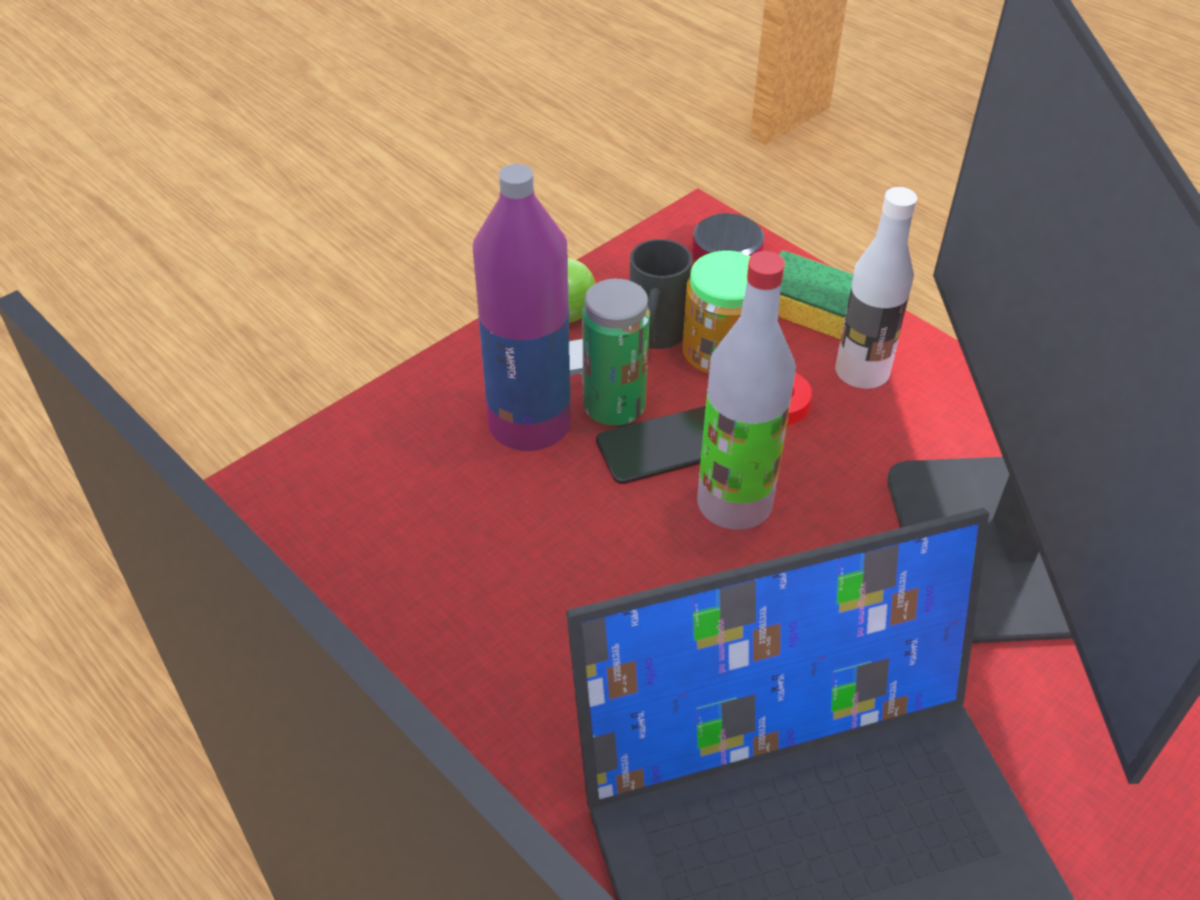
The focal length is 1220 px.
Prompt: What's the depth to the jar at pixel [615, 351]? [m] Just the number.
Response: 1.21

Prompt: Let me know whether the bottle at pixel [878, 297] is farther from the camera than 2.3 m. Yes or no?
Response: No

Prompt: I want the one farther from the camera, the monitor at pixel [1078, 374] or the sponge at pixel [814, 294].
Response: sponge

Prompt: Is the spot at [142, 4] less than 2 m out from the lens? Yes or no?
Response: No

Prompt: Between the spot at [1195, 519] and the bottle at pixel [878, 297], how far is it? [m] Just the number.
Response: 0.49

